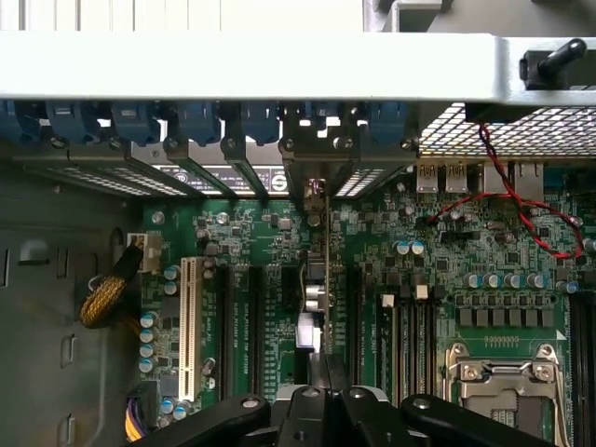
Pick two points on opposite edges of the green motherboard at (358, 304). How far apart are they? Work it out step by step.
Physical size: about 27.5 cm
Endpoints: (142, 285), (569, 323)
Size in the image = sqrt((569 - 142)^2 + (323 - 285)^2) = 429 px
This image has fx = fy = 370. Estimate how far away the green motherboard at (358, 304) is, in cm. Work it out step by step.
Depth = focal length * physical size / size in the image = 370 * 27.5 / 429 = 23.7 cm
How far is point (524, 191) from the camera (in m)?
0.208
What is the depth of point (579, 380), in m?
0.230
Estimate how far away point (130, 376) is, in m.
0.230
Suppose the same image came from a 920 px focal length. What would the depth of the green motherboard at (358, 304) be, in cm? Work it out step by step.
Depth = focal length * physical size / size in the image = 920 * 27.5 / 429 = 59.0 cm
